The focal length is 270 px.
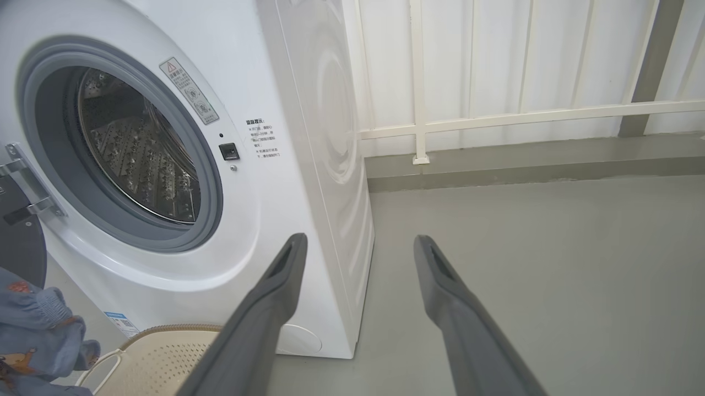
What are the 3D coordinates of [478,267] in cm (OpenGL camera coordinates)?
(32.7, -18.1, -69.9)

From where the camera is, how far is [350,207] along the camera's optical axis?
55.8 centimetres

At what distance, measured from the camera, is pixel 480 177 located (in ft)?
3.38

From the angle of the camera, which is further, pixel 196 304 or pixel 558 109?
pixel 558 109

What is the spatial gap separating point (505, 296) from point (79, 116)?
90.3cm

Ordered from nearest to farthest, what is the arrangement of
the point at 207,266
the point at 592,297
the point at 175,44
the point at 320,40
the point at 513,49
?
the point at 175,44 < the point at 320,40 < the point at 207,266 < the point at 592,297 < the point at 513,49

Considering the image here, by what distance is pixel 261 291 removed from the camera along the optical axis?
0.08 m

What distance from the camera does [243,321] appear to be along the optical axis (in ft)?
0.22

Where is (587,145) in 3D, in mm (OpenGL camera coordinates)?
(938, 203, -1054)

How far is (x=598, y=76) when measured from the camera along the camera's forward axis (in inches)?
36.93

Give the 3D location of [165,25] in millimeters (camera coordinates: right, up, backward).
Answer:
(-187, 173, -269)

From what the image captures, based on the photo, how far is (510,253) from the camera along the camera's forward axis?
720 millimetres

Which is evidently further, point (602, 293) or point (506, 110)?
point (506, 110)

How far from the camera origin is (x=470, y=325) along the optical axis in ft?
0.22

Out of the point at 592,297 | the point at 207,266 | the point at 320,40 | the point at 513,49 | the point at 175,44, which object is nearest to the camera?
the point at 175,44

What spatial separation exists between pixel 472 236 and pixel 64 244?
0.95 m

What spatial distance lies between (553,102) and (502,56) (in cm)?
26.8

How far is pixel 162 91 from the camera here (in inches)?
12.70

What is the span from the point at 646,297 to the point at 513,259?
0.856ft

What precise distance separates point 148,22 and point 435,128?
95.2cm

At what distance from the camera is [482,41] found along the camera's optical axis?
0.95 m

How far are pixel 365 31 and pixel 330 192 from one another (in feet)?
2.66
